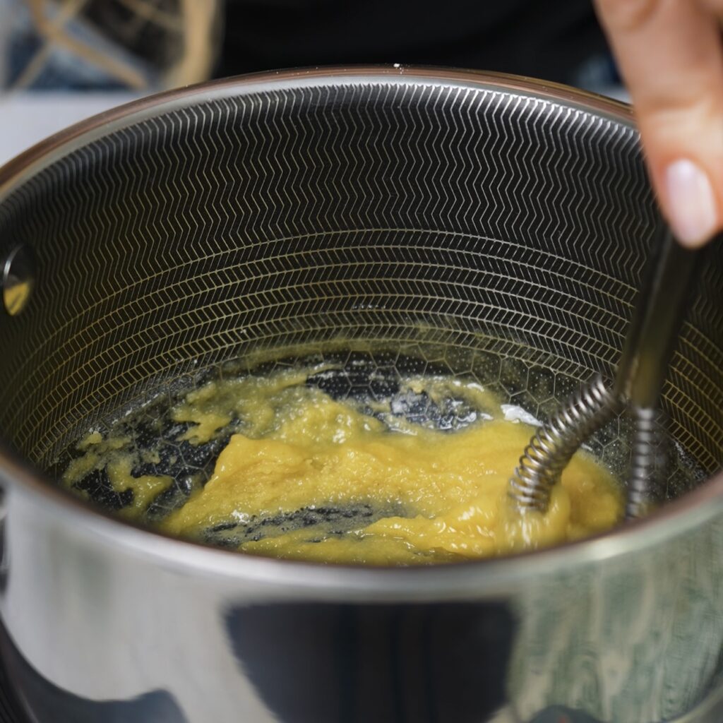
As for the metal whisk coil near x=560, y=443 and the surface at x=71, y=594, the farther away is the metal whisk coil near x=560, y=443.
Relative to the camera, the coiled wire whisk near x=623, y=392 sits at a depth of 37.8 centimeters.
The estimated depth of the whisk handle near x=656, y=322 from the camera is 35.7 centimeters.
Relative to the camera, the surface at x=694, y=433 sits at a depth of 46.0 centimeters.
distance from the metal whisk coil near x=560, y=443 to the coiled wire whisk near x=623, y=392 is roughly 3.1 centimeters
The camera is separated from the surface at x=212, y=529 by 47.6 centimeters.
The camera depth at the surface at x=275, y=401 is 51.8 centimeters.
